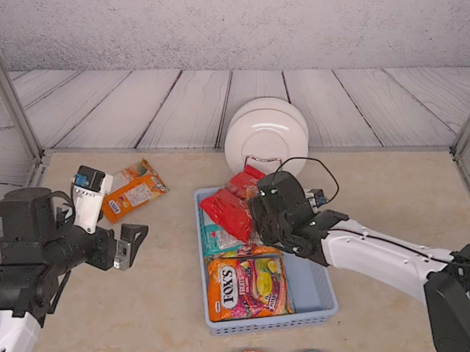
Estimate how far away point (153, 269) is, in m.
0.994
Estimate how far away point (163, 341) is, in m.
0.895
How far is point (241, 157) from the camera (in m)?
1.060
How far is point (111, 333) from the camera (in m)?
0.905
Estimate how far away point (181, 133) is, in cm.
123.1
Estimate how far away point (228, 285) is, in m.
0.906
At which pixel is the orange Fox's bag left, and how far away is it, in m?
(239, 287), 0.895 m
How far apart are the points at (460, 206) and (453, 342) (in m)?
0.721
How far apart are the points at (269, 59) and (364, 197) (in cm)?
42.1
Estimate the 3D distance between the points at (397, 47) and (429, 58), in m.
0.089
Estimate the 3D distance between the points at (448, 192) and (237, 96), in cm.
58.9
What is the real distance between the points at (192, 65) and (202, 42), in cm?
6.6
